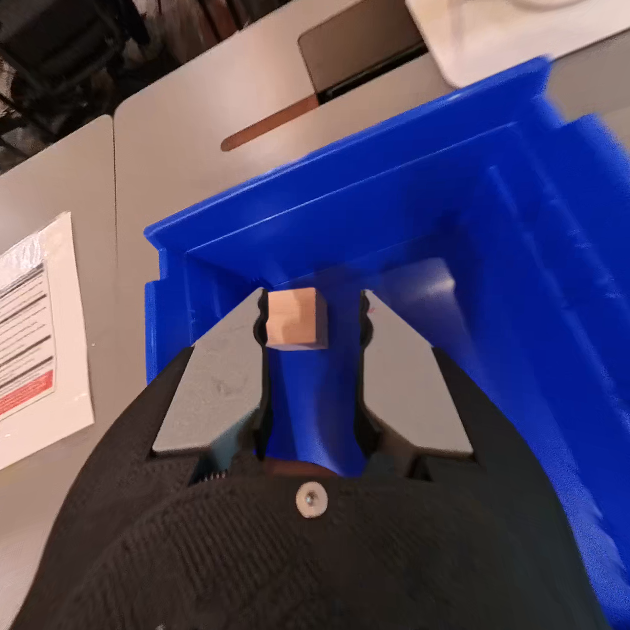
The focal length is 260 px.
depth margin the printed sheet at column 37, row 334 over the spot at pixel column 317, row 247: 12 cm
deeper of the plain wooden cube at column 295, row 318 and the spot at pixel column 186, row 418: the plain wooden cube at column 295, row 318
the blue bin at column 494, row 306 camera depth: 18 cm
